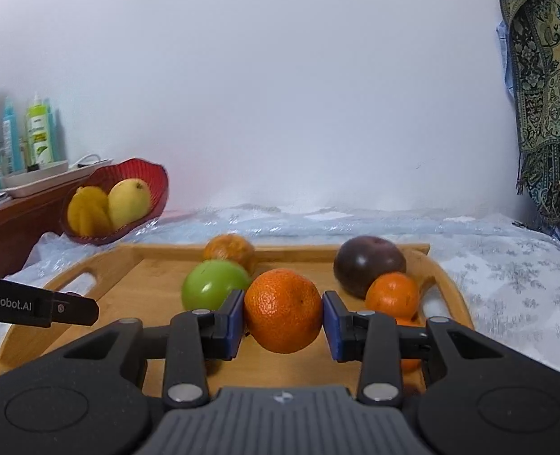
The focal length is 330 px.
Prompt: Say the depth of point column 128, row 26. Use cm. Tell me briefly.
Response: It's about 64.1 centimetres away.

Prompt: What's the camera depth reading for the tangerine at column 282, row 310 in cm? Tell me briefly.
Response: Depth: 12.5 centimetres.

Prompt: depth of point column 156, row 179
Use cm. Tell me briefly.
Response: Close to 57.7 centimetres.

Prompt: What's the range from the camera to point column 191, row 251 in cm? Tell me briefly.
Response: Looks like 38.5 centimetres.

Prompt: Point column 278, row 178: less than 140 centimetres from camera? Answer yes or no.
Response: yes

